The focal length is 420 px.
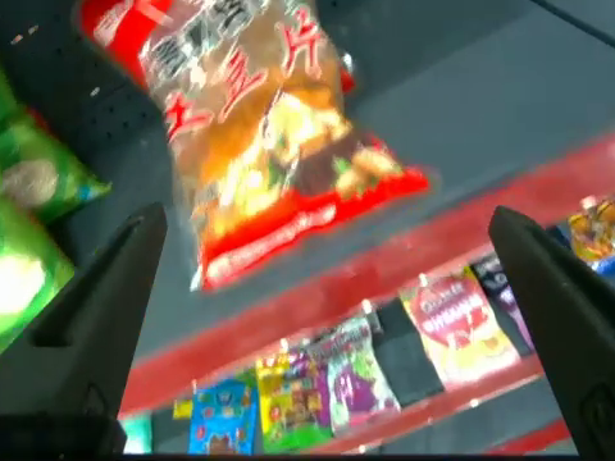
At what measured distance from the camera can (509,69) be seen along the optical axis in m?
0.326

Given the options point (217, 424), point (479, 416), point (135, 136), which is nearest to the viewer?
point (135, 136)

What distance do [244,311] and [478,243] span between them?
0.531 feet

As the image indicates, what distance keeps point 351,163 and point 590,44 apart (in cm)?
20.0

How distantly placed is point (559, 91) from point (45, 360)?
1.104 feet

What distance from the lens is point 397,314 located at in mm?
677

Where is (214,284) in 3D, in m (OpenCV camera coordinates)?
(-0.069, 0.041, 0.311)

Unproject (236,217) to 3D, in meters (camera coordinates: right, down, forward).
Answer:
(-0.050, -0.009, 0.294)

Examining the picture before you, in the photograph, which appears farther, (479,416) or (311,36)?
(479,416)

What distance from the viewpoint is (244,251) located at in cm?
30.0

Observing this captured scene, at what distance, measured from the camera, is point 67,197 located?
43.1 cm

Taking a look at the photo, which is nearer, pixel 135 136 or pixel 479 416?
pixel 135 136

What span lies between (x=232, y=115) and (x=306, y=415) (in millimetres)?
494

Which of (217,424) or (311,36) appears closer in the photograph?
(311,36)

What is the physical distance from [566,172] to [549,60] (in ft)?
0.342

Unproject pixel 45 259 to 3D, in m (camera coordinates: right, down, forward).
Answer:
(-0.221, 0.025, 0.351)

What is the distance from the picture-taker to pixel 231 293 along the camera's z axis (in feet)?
0.993

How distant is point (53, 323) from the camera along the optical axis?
0.271 feet

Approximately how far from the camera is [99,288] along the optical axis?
91 millimetres

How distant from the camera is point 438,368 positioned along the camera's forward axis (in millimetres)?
612

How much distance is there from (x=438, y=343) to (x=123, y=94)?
20.79 inches

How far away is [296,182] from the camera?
28.1 cm

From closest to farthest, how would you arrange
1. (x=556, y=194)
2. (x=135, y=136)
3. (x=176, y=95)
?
1. (x=556, y=194)
2. (x=176, y=95)
3. (x=135, y=136)
